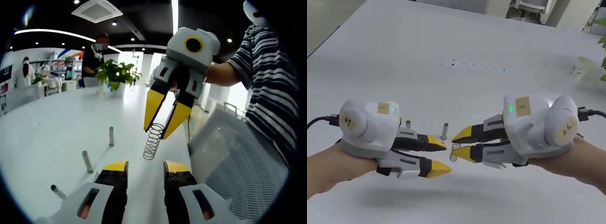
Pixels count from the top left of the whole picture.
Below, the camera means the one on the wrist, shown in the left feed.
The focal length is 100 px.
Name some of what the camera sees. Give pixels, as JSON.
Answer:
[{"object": "spring", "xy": [153, 141]}]

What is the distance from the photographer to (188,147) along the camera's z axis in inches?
12.92

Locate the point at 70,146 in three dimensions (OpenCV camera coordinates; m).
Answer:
(-0.218, 0.088, 0.206)

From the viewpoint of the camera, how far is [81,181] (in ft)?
0.430

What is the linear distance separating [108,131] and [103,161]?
0.136 metres

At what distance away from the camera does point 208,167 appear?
0.210m

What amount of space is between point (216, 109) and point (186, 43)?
25.7 cm

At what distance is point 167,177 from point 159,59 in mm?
5126

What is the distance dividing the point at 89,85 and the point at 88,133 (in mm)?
1191

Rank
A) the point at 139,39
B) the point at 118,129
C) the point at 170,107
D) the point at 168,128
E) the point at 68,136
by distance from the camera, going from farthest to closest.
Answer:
the point at 139,39 > the point at 170,107 > the point at 118,129 > the point at 68,136 > the point at 168,128

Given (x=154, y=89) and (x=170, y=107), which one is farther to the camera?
(x=170, y=107)

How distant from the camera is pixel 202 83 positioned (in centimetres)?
13.4

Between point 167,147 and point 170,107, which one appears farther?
point 170,107

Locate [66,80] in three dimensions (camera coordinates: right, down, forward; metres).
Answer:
(-2.320, -1.001, 1.993)

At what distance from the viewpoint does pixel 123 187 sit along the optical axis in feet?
0.203

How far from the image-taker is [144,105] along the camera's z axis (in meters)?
0.694

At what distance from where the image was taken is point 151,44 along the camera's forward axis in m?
3.763

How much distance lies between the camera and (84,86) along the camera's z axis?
3.804ft
